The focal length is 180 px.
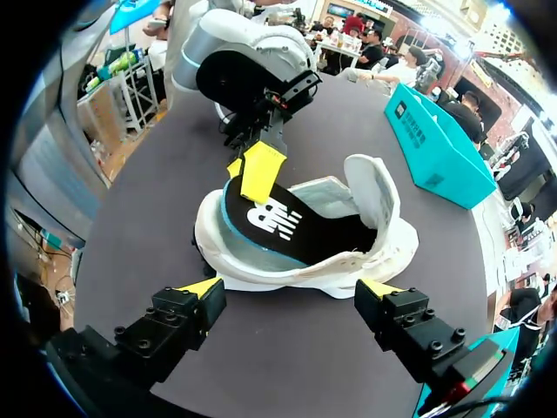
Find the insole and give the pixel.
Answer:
[287, 228]

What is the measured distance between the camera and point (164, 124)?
1.044ft

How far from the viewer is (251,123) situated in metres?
0.166

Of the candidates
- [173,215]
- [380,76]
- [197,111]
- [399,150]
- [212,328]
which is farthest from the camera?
[380,76]

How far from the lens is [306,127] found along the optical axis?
1.232 feet

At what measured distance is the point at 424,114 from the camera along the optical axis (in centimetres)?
31.9

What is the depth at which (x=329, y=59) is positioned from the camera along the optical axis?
5.953ft

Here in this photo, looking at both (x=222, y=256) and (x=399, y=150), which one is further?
(x=399, y=150)

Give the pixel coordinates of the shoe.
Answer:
(260, 271)

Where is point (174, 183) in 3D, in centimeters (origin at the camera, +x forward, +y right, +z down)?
(25.4, -19.2, -5.1)

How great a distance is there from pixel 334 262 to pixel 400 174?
0.352 metres

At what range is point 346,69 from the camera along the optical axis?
1.711 meters

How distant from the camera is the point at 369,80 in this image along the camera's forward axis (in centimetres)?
152.3

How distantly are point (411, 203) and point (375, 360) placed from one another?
30.7 centimetres

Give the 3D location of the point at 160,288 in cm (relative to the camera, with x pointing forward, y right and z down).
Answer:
(18.0, -17.1, 9.7)

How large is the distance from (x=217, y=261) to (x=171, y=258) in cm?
12.8

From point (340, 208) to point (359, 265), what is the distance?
0.188 ft

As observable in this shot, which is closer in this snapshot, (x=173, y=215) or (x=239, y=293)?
(x=239, y=293)

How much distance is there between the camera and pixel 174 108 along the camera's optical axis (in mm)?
354
